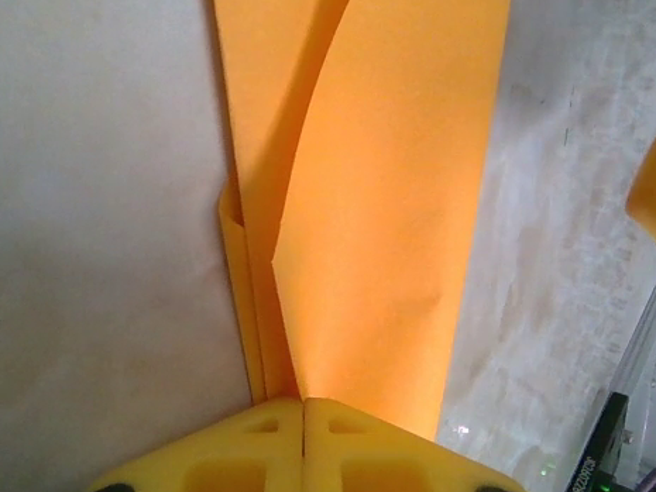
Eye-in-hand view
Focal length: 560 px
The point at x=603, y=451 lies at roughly 15 in from the camera.
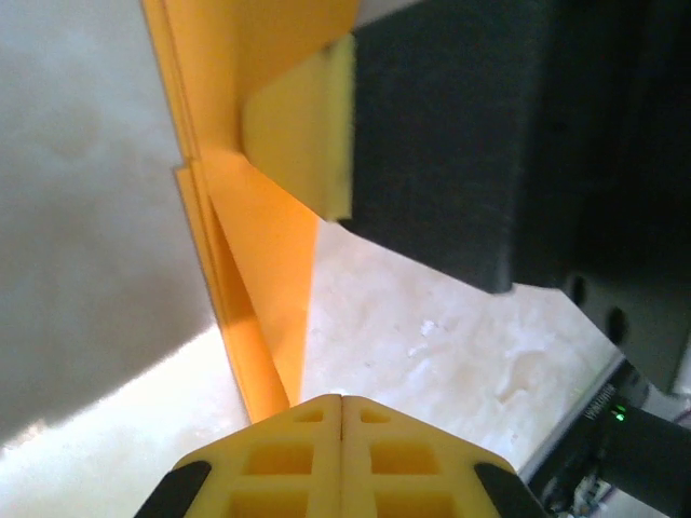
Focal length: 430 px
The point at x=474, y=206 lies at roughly 3 in from the camera.
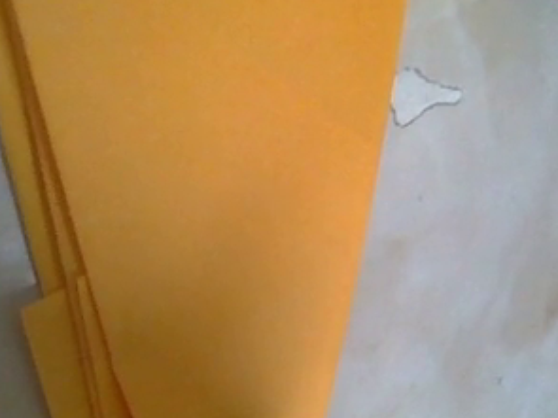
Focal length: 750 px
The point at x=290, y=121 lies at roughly 3 in from the camera.
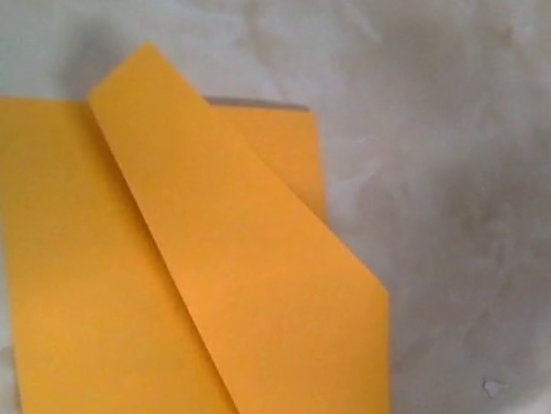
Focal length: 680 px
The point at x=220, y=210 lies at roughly 7 in from the camera.
